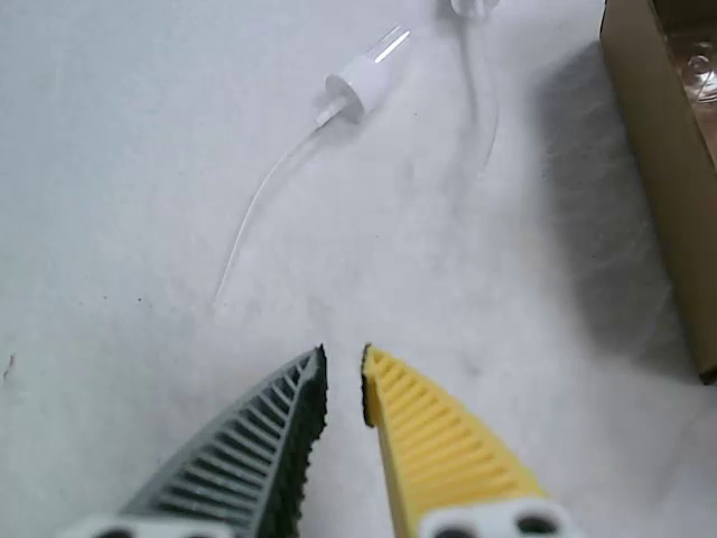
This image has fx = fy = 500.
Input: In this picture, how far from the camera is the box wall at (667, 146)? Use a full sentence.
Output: From the lens, the box wall at (667, 146) is about 166 mm away.
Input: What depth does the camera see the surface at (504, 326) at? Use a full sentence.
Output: As far as I can tell, the surface at (504, 326) is 180 mm from the camera.
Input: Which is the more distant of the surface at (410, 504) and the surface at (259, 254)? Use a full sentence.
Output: Between the surface at (410, 504) and the surface at (259, 254), the greater distance from the camera belongs to the surface at (259, 254).
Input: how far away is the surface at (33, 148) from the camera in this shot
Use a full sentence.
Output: The distance between the lens and the surface at (33, 148) is 280 mm.
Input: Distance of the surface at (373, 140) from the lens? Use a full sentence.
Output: The estimated depth of the surface at (373, 140) from the camera is 230 mm.
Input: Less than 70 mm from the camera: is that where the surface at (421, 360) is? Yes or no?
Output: no
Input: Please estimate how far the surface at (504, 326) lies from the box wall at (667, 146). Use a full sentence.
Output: The surface at (504, 326) and the box wall at (667, 146) sit about 79 mm from each other.
